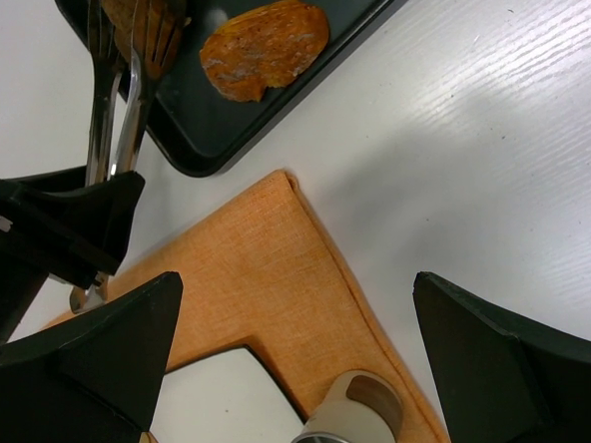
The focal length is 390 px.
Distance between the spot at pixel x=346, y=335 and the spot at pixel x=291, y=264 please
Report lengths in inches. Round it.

3 inches.

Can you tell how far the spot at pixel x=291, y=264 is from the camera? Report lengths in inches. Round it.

13 inches.

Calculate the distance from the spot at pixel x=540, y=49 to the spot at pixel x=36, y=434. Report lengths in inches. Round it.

12 inches.

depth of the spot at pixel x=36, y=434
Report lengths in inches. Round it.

3 inches.

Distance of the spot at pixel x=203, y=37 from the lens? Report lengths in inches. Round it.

13 inches.

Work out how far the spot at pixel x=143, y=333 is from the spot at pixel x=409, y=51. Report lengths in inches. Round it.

10 inches.

